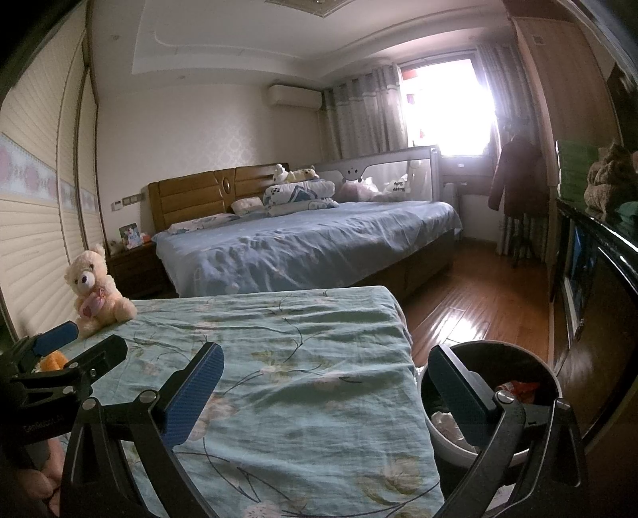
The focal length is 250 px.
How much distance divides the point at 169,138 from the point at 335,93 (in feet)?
7.177

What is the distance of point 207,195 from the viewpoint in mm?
2210

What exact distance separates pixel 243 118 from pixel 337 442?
306.4 cm

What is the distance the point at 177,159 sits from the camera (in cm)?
199.0

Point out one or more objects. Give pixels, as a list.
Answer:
- bin (540, 373)

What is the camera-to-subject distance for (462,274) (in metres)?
1.508

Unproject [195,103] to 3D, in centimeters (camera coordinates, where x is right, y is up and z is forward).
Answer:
(-138.8, 184.5, 190.9)

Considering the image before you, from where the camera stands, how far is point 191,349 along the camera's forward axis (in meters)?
0.329

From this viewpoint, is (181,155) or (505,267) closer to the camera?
(505,267)

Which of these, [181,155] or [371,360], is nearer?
[371,360]

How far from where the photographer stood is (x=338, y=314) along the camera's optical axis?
0.380 m

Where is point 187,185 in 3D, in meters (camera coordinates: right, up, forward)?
(-1.347, 0.866, 2.060)

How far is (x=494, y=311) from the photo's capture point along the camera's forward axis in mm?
1077

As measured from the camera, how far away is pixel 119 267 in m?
1.542

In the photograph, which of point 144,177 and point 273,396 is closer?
point 273,396

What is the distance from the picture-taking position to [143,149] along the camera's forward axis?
171.2 cm

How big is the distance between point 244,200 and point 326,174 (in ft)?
2.922

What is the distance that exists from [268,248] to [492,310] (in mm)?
1176
